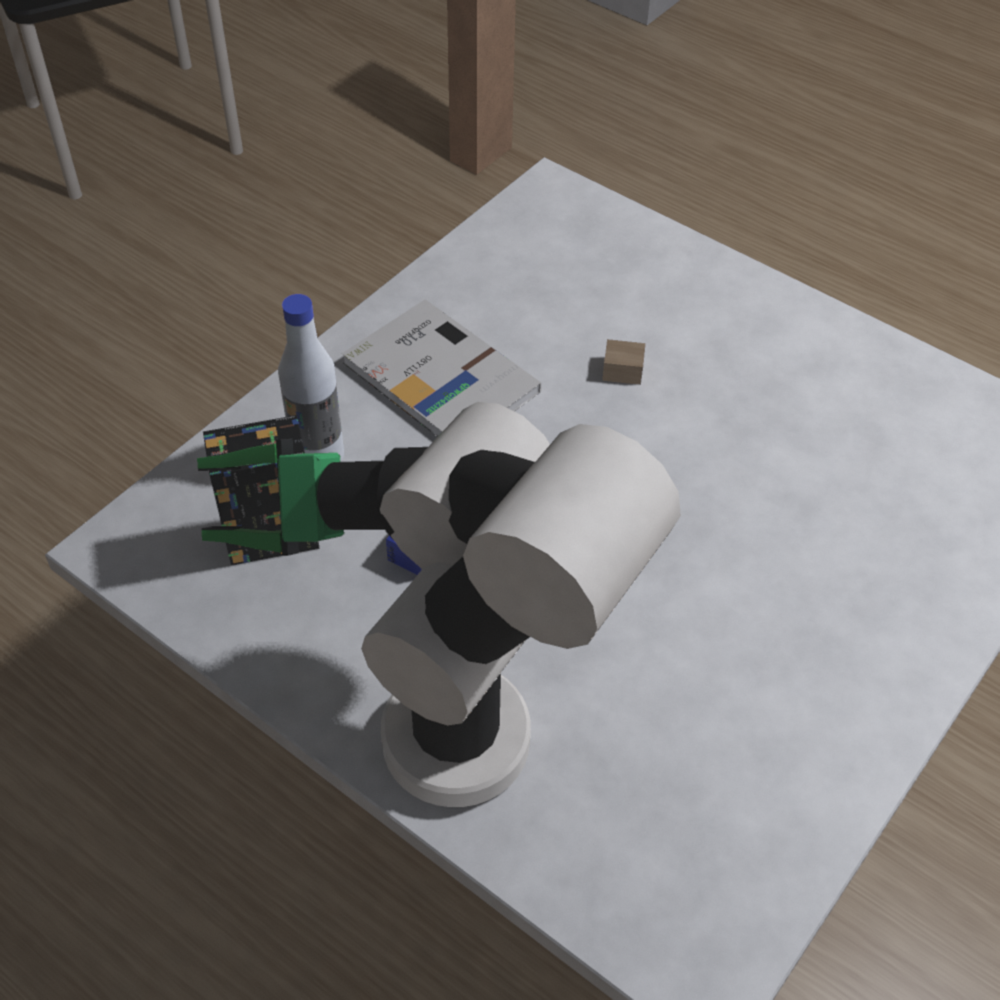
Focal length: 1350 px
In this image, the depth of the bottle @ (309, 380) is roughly 141 cm.
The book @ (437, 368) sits 161 cm from the camera.
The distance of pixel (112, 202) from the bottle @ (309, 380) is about 181 cm.
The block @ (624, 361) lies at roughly 160 cm from the camera.
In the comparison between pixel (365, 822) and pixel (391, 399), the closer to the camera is pixel (391, 399).
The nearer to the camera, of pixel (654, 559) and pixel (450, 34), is pixel (654, 559).
